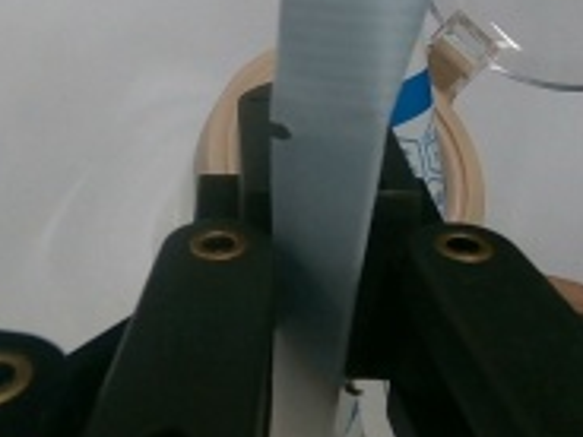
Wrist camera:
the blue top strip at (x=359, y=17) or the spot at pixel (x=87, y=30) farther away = The spot at pixel (x=87, y=30).
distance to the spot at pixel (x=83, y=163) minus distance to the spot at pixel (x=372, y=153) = 0.179 metres.
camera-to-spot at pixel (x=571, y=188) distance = 0.335 metres.
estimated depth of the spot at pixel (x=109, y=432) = 0.054 metres.
